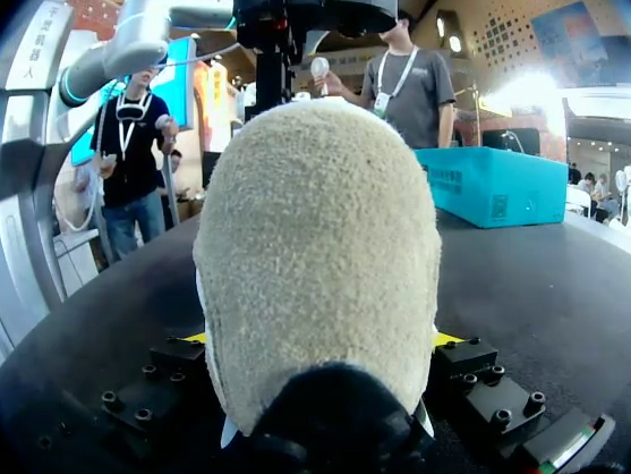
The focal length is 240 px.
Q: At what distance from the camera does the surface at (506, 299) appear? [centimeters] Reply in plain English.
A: Seen from the camera, the surface at (506, 299) lies at a depth of 15.6 cm.
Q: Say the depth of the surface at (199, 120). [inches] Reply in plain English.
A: The distance from the camera to the surface at (199, 120) is 144.9 in.
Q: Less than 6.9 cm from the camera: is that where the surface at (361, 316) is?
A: Yes.
